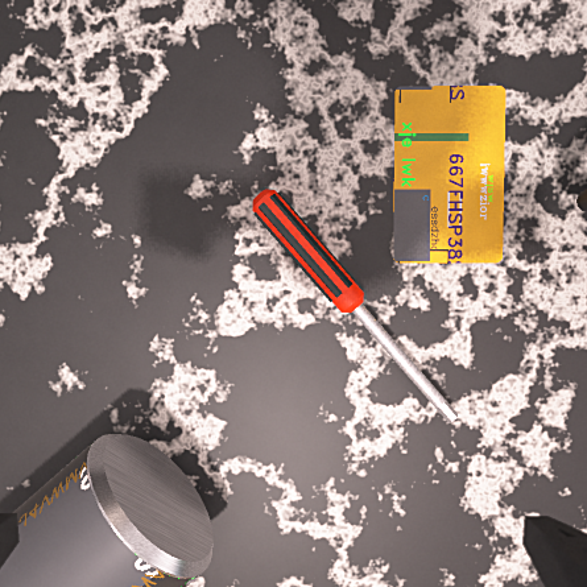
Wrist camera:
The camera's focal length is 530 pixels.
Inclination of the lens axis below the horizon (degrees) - 88°
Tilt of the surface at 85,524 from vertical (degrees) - 67°
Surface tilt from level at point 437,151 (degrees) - 0°
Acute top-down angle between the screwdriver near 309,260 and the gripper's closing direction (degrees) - 49°
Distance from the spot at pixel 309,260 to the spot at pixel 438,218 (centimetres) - 7 cm
